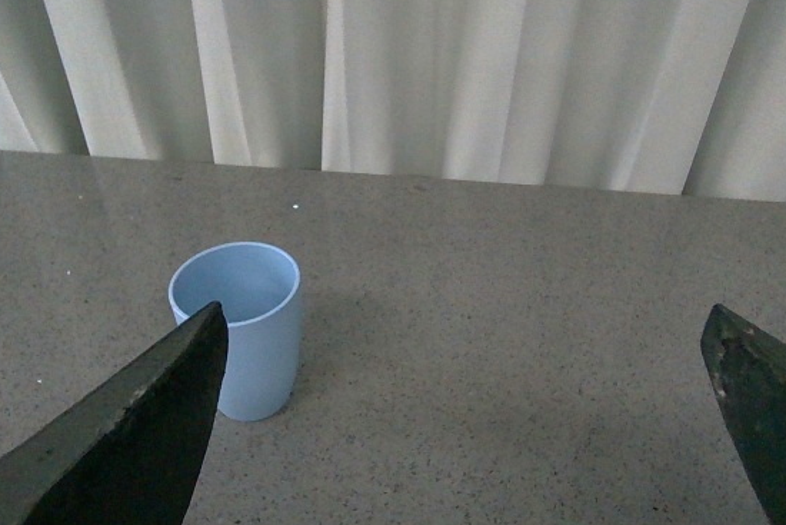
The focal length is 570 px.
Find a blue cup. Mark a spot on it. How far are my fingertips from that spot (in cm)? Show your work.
Where the fingertips would meet: pixel (456, 324), depth ≈ 10.2 cm
Blue cup: pixel (250, 275), depth ≈ 39.5 cm
Forward = object depth − fingertip depth = 39.5 − 10.2 = 29.3 cm
Right of the fingertips ≈ -11.7 cm
Down from the fingertips ≈ 2.8 cm
Distance = √(forward² + right² + down²) = √(29.3² + (-11.7)² + 2.8²) = 31.7 cm
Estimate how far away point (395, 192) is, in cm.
66.6
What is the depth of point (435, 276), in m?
0.533
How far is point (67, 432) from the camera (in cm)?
6.7
